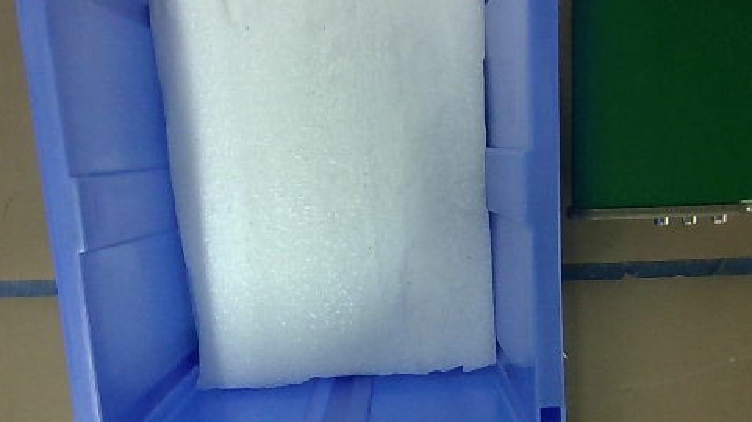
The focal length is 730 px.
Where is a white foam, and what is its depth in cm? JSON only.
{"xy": [318, 33], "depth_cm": 37.6}
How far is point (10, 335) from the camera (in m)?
0.439
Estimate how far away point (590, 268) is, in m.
0.429
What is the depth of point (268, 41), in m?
0.377
